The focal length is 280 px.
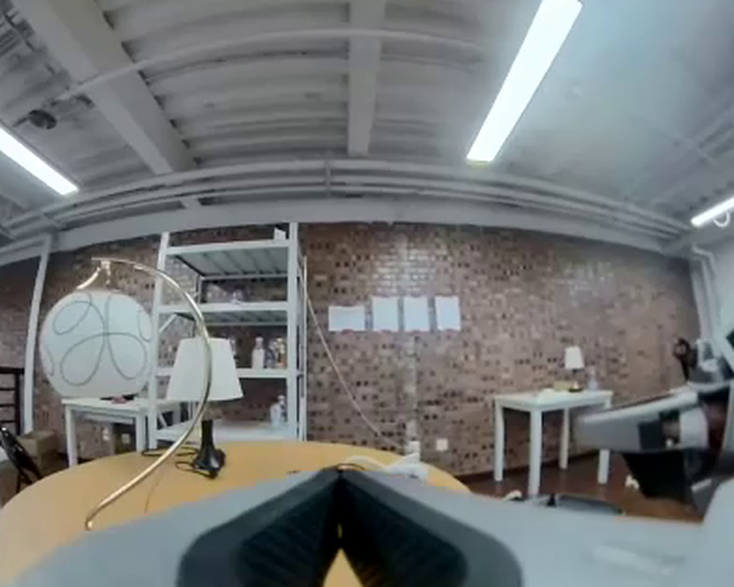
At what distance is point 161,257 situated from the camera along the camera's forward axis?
5.023 feet

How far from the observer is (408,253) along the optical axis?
2.340m

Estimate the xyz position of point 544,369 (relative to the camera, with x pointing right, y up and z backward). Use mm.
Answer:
(1559, -612, -2225)

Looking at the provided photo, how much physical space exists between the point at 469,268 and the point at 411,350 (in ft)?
2.865

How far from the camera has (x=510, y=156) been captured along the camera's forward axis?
7.587 feet

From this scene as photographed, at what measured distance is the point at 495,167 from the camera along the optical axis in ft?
7.944

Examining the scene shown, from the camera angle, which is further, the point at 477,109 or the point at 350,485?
the point at 477,109

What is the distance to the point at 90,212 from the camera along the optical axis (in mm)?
1822

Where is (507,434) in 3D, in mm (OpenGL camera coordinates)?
(1172, -1104, -2022)

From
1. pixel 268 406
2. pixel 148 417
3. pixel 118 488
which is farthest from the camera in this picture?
pixel 268 406

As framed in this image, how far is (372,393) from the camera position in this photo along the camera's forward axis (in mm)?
2004

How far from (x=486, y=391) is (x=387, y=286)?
1.157m

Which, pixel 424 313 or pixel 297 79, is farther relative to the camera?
pixel 424 313

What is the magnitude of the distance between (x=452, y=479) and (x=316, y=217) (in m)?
2.154

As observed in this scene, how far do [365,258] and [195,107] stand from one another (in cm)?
171.7

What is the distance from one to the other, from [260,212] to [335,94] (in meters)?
1.110

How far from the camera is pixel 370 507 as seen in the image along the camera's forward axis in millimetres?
77

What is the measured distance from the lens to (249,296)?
208.0cm

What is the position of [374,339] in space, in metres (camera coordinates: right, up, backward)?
(0.061, -0.347, -2.117)

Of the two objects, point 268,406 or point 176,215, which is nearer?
point 268,406

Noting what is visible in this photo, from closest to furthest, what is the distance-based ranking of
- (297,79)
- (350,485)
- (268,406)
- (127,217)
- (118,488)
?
(350,485)
(118,488)
(297,79)
(268,406)
(127,217)

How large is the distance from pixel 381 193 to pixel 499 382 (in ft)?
6.111

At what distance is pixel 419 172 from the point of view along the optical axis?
2055mm
